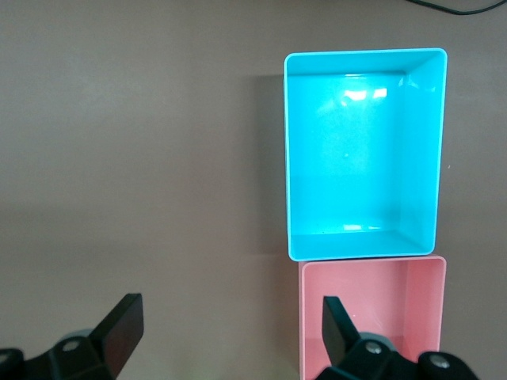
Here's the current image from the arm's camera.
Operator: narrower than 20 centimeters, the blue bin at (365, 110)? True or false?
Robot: False.
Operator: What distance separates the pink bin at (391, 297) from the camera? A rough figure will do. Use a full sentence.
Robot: From where the picture was taken, the pink bin at (391, 297) is about 0.62 meters away.
